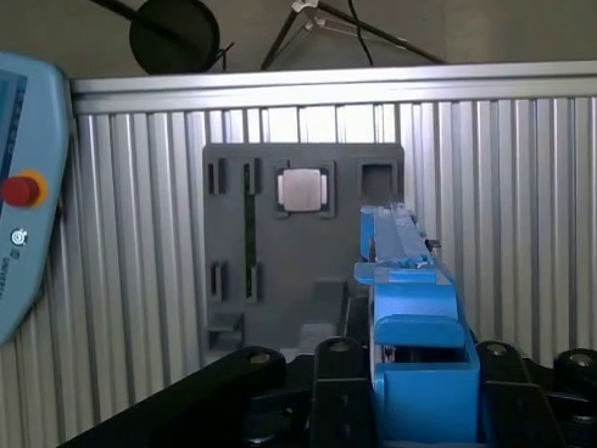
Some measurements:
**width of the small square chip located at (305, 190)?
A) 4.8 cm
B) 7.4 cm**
A

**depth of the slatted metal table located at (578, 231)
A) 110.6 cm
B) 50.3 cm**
B

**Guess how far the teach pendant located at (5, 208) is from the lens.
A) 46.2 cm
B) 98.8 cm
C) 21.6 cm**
A

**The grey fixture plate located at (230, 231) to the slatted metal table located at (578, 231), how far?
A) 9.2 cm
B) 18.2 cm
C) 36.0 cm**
C

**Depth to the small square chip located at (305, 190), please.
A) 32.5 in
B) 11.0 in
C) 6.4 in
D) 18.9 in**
D

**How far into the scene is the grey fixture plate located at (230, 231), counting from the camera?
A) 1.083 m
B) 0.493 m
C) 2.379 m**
B

